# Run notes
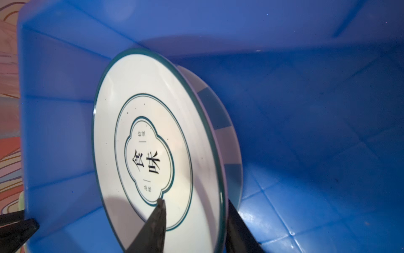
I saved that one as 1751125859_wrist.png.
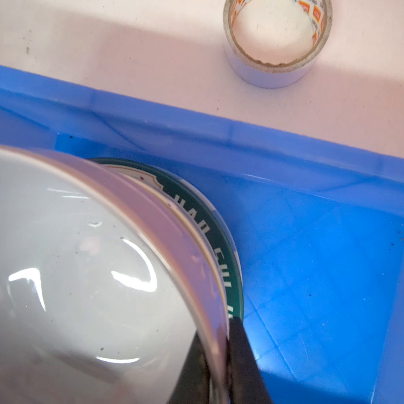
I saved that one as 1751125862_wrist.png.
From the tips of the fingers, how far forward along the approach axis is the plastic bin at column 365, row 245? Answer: 10.0 cm
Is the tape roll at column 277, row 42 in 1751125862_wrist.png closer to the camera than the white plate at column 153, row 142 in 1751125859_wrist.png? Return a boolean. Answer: false
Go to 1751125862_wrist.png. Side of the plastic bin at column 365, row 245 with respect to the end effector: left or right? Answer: right
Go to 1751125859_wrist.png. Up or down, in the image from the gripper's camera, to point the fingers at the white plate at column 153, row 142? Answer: up
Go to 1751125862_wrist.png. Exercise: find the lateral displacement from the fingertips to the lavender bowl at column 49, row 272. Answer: 8.4 cm left
